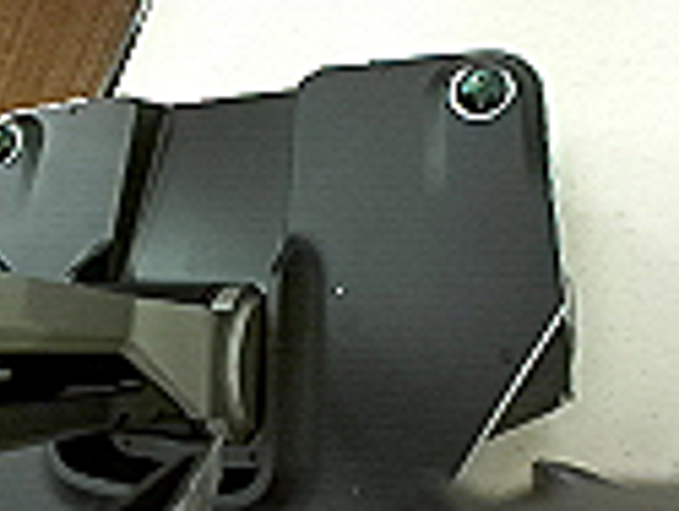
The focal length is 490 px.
From where the picture was taken, the spot at (187, 394) is about 31 centimeters away.
Measured point to point, the spot at (388, 165) and the spot at (187, 394) are 26 centimeters apart.
Between the spot at (388, 165) and the spot at (594, 236), the one closer to the camera is the spot at (388, 165).
Looking through the camera, the spot at (437, 486) is about 36 centimeters away.
The direct distance between the spot at (198, 410) and the spot at (317, 481) works out to 12 centimeters.
The camera is separated from the spot at (410, 116) by 45 centimeters.
Seen from the camera, the spot at (198, 410) lies at a depth of 32 centimeters.
From where the picture was taken, the spot at (317, 481) is about 38 centimeters away.
